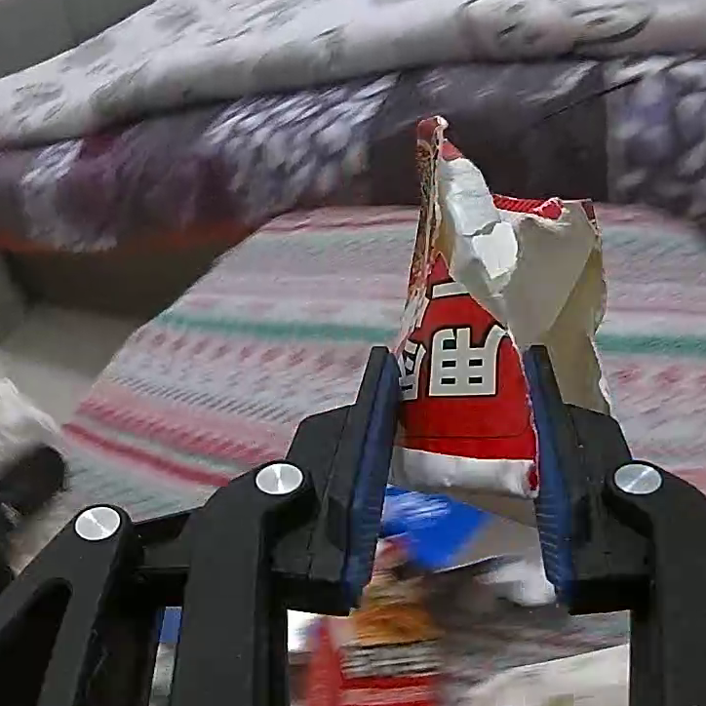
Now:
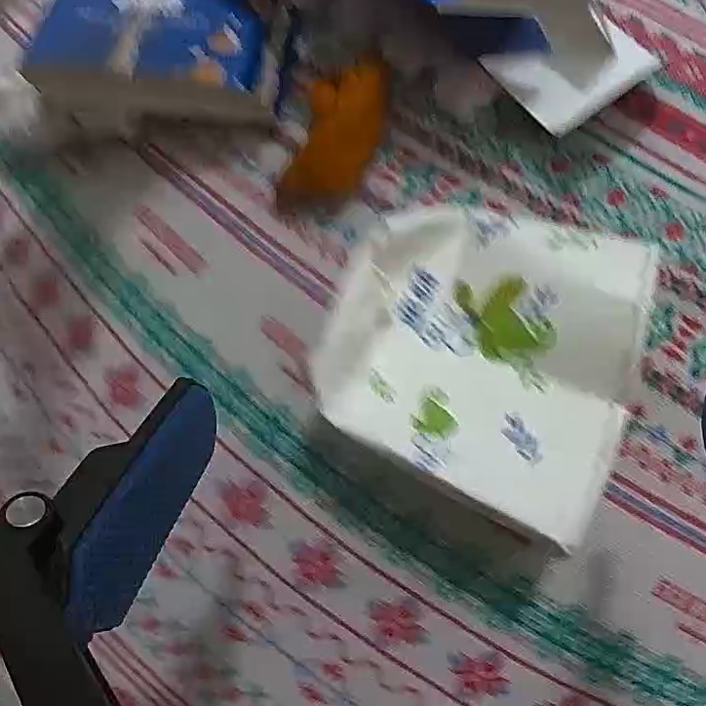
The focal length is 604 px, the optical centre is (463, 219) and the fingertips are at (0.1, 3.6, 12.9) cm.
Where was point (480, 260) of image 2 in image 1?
[535, 693]
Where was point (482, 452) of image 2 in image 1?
out of view
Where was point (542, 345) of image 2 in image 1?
out of view
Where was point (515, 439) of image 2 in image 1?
out of view
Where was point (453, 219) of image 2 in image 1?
[510, 677]
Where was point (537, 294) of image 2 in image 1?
[578, 698]
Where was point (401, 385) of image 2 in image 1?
out of view
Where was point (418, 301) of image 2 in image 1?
out of view
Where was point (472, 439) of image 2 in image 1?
out of view
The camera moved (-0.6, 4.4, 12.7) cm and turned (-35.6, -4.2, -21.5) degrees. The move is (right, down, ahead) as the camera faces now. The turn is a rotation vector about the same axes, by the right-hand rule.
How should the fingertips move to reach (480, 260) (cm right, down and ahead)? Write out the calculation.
In image 1: (535, 693)
Lens distortion: too large to triangulate
Depth by eye ≈ 16.3 cm
Right of the camera = (x - centre x) × depth / focal length = (480 - 463) × 16.3 / 604 = 0.5 cm
Down from the camera = (y - centre y) × depth / focal length = (260 - 219) × 16.3 / 604 = 1.1 cm
Offset = (right, down, depth) - fingertips = (0.5, 1.1, 16.3) - (0.1, 3.6, 12.9) = (0.4, -2.5, 3.4) cm
Between the fingers? no
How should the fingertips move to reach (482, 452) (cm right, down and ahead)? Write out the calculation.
In image 1: out of view, so can't triangulate
Depth by eye ≈ 13.2 cm
Right of the camera ≈ 0.4 cm
Down from the camera ≈ 5.4 cm
Offset = (right, down, depth) - fingertips = (0.4, 5.4, 13.2) - (0.1, 3.6, 12.9) = (0.3, 1.8, 0.3) cm
Between the fingers? maybe
